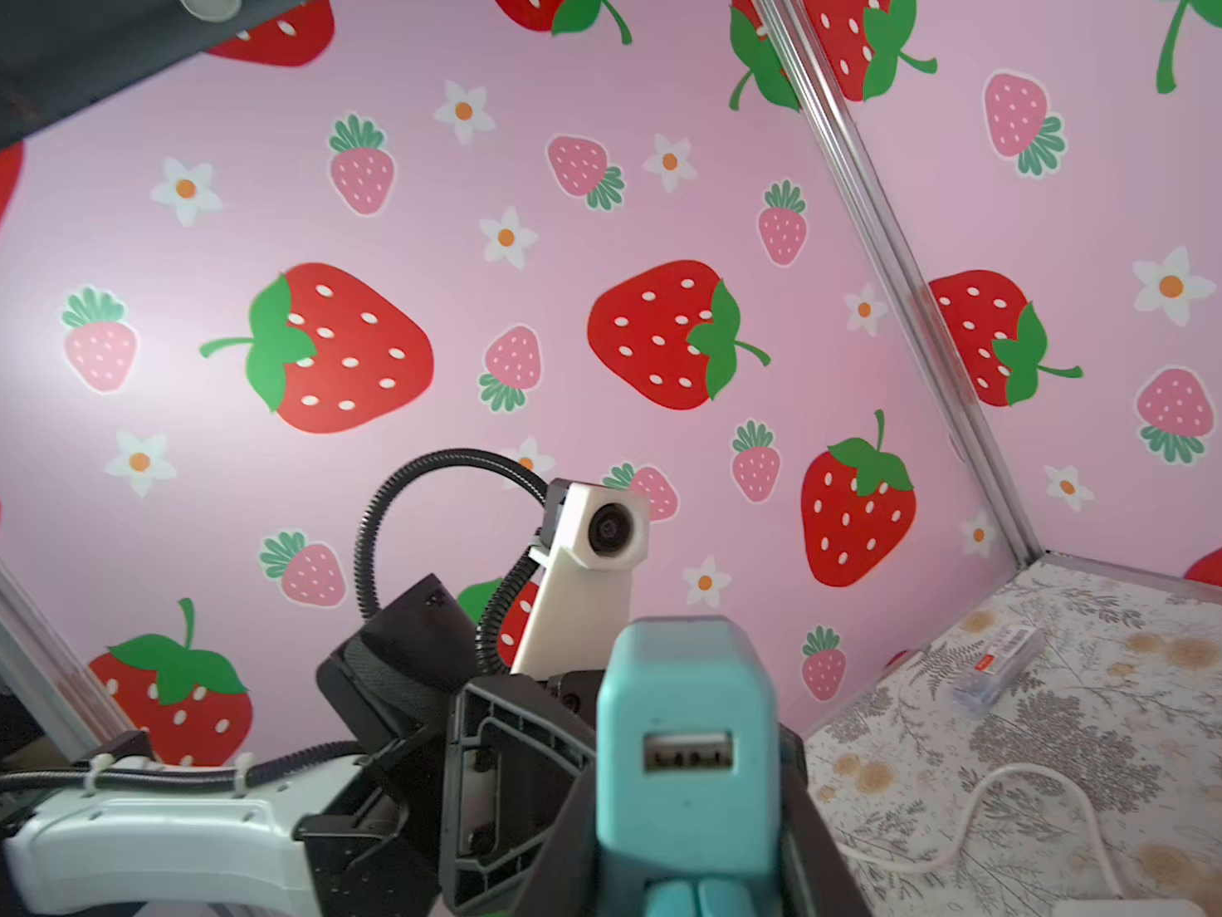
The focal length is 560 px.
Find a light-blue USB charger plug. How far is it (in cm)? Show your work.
Pixel: (686, 708)
Edge pixels: (597, 807), (779, 806)
Size in pixels = √((779 - 597)² + (807 - 806)²) = 182 px
Physical size ≈ 2.4 cm
Distance from the camera = focal length · physical size / size in pixels = 560 · 2.4 / 182 = 7.4 cm
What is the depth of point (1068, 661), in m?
0.56
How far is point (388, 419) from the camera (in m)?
0.63
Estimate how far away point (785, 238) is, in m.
0.71
